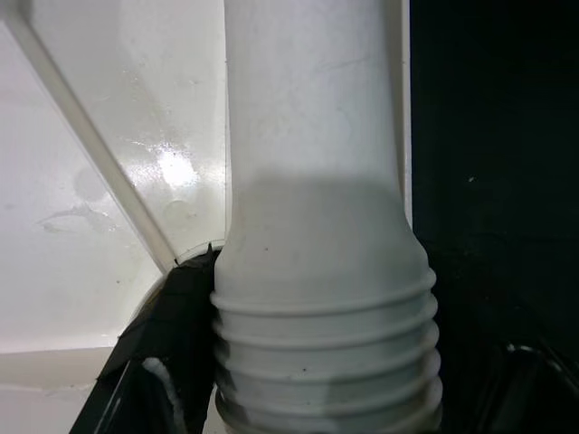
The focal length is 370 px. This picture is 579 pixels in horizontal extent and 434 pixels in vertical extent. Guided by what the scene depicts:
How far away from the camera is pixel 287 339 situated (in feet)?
0.204

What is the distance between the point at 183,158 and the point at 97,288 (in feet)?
0.199

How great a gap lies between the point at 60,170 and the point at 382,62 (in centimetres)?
12.0

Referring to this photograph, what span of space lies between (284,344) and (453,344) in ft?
0.104

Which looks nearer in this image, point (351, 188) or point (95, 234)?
point (351, 188)

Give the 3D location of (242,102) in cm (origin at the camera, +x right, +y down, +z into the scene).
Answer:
(-1.1, -2.4, 7.6)

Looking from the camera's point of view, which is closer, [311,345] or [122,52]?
[311,345]

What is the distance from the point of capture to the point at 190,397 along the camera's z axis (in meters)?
0.067

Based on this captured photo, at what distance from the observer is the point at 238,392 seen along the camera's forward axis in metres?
0.068

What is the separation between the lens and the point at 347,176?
70mm

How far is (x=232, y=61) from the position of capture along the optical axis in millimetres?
79

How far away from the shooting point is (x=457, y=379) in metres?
0.067

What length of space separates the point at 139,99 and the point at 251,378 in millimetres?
110

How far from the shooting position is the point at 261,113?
72mm

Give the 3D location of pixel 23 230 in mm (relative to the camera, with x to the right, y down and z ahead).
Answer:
(-102, 4, 137)

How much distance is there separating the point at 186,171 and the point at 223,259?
0.070 m

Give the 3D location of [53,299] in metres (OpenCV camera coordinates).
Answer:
(-0.093, 0.031, 0.141)

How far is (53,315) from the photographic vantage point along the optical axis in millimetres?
142

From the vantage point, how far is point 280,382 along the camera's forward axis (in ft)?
0.206

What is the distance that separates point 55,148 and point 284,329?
12.0cm

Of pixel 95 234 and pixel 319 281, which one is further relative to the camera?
pixel 95 234
